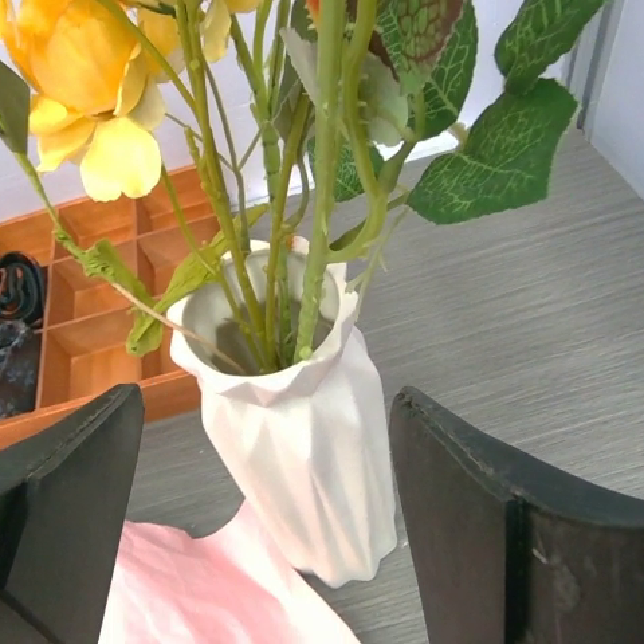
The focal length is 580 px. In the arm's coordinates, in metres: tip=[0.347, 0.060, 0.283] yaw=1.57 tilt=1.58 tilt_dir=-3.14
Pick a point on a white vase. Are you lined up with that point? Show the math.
White vase: at (294, 421)
Going straight down, the gripper lands at: (369, 638)
Error right in the picture ~ -0.002 m
Error up in the picture ~ 0.028 m
Picture right, in the arm's axes = (cos(yaw), sin(yaw)) = (cos(1.57), sin(1.57)) = (0.001, 1.000)
Picture up, in the arm's axes = (-sin(yaw), cos(yaw)) = (-1.000, 0.001)
Move = error right * picture right + error up * picture up = -0.002 * (0.001, 1.000) + 0.028 * (-1.000, 0.001) = (-0.028, -0.002) m
Goal = tip + move = (0.347, 0.060) + (-0.028, -0.002) = (0.319, 0.058) m
Length of the move = sqrt((-0.028)**2 + (-0.002)**2) = 0.028 m
Lined up (within 0.02 m)? 0.028 >= 0.02, so no
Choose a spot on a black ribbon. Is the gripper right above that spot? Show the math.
Black ribbon: at (18, 282)
Going straight down, the gripper lands at: (369, 638)
Error right in the picture ~ -0.270 m
Error up in the picture ~ 0.280 m
Picture right, in the arm's axes = (cos(yaw), sin(yaw)) = (cos(1.57), sin(1.57)) = (0.001, 1.000)
Picture up, in the arm's axes = (-sin(yaw), cos(yaw)) = (-1.000, 0.001)
Move = error right * picture right + error up * picture up = -0.270 * (0.001, 1.000) + 0.280 * (-1.000, 0.001) = (-0.280, -0.270) m
Goal = tip + move = (0.347, 0.060) + (-0.280, -0.270) = (0.067, -0.210) m
Length of the move = sqrt((-0.280)**2 + (-0.270)**2) = 0.389 m
Lined up (within 0.02 m)? 0.389 >= 0.02, so no
